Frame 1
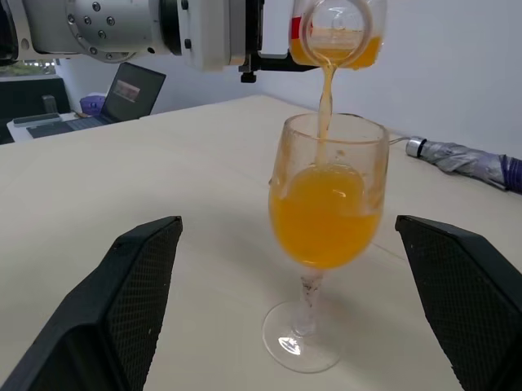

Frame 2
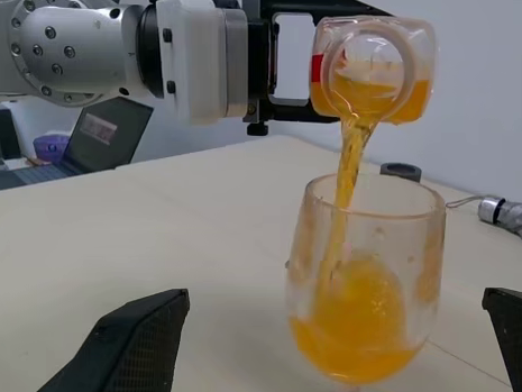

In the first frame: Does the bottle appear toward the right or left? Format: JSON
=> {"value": "right"}
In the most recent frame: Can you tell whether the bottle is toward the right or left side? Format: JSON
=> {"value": "right"}
